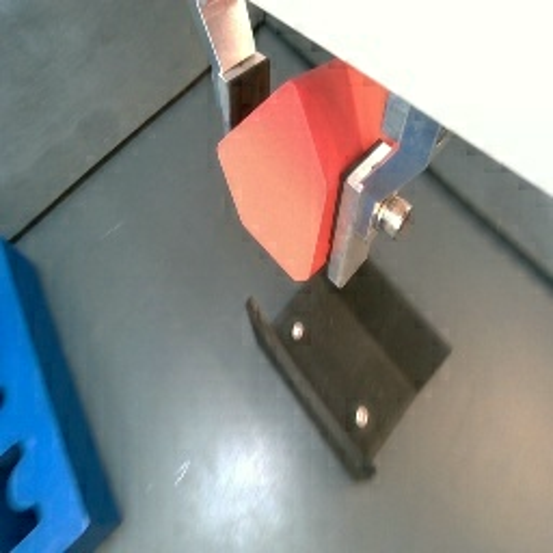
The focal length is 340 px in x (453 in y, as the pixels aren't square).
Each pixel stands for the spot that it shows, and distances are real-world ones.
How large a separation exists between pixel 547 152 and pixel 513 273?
311mm

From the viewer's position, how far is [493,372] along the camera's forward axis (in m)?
0.29

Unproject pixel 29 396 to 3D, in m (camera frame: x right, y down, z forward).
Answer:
(-0.188, 0.069, 0.262)

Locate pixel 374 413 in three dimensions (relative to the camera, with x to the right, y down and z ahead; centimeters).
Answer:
(8.6, 8.3, 27.7)

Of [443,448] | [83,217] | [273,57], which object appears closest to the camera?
[443,448]

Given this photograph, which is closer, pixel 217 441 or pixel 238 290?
pixel 217 441

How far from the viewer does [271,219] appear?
13.4cm

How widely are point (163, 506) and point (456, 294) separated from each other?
29.3 centimetres

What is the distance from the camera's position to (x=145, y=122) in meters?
0.41

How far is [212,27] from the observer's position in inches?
5.18

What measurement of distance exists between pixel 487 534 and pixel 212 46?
0.996 ft

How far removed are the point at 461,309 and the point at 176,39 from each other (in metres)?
0.39

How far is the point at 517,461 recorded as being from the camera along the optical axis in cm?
26.3

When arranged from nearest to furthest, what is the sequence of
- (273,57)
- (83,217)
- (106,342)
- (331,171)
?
(331,171) → (106,342) → (83,217) → (273,57)

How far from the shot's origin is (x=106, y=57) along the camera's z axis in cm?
37.6

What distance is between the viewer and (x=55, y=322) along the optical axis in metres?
0.34

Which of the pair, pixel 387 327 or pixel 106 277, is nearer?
pixel 387 327

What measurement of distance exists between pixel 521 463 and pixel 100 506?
12.83 inches

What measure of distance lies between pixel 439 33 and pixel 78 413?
0.33 metres

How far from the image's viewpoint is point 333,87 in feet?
0.38

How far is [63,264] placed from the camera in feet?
1.17

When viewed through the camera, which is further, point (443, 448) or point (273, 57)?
point (273, 57)

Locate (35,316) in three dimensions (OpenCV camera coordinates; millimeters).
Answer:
(-215, 26, 307)
